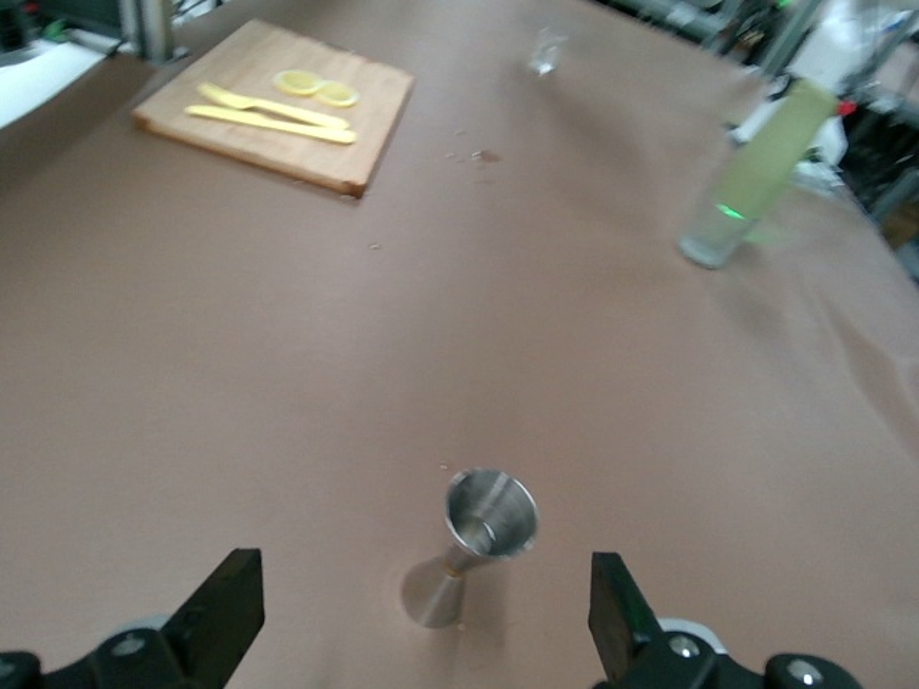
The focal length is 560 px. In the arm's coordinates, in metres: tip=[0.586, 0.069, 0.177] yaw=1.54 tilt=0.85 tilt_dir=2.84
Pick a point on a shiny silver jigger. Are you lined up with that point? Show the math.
Shiny silver jigger: at (435, 582)
Where the gripper would land if lowered straight down: (349, 687)
Error right in the image ~ 0.048 m
Error up in the image ~ 0.062 m
Image right, in the arm's axes = (cos(yaw), sin(yaw)) = (cos(1.54), sin(1.54)) = (0.031, 1.000)
Image up, in the arm's axes = (-sin(yaw), cos(yaw)) = (-1.000, 0.031)
Move = error right * image right + error up * image up = 0.048 * (0.031, 1.000) + 0.062 * (-1.000, 0.031) = (-0.061, 0.050) m
Goal = tip + move = (0.586, 0.069) + (-0.061, 0.050) = (0.525, 0.119) m
Distance to move = sqrt((-0.061)**2 + 0.050**2) = 0.079 m
Lined up (within 0.02 m)? 0.079 >= 0.02, so no
